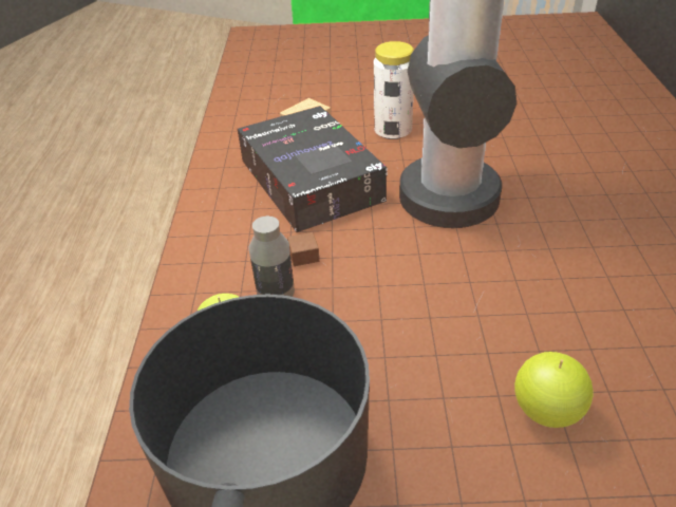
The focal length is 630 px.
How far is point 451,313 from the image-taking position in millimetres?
730

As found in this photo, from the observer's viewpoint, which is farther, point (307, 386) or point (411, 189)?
point (411, 189)

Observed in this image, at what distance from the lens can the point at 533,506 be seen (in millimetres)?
550

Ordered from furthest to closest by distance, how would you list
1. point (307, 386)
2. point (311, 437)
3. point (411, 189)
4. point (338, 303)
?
point (411, 189) > point (338, 303) > point (307, 386) > point (311, 437)

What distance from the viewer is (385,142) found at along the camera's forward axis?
1.03 m

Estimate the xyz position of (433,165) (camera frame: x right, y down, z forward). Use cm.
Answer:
(12.7, -11.7, 82.8)

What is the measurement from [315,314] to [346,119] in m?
0.57

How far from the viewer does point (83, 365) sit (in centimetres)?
173.8

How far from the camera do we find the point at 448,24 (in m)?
0.70

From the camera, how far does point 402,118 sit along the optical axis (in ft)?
3.29

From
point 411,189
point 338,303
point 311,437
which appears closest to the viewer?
point 311,437

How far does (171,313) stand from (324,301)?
0.602ft

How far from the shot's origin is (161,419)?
1.916 feet

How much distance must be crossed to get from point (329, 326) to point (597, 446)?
0.28 m

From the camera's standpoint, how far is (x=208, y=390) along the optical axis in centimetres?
64.9

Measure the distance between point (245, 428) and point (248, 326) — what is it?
0.328 feet

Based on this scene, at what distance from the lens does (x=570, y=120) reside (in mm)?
1053

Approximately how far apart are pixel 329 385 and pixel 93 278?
156.4 cm

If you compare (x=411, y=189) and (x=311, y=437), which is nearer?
(x=311, y=437)

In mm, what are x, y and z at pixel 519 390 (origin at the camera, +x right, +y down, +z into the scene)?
(173, 131, 597)

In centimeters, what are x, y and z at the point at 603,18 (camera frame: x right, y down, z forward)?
(59.1, -52.3, 138.3)

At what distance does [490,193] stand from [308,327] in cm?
36.6
